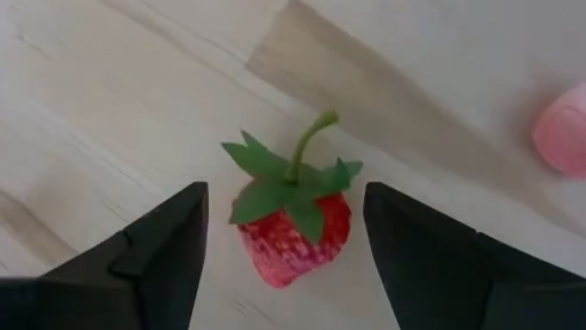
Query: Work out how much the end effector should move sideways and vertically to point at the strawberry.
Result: left by 0.1 cm, then down by 0.2 cm
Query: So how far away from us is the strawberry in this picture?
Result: 10.8 cm
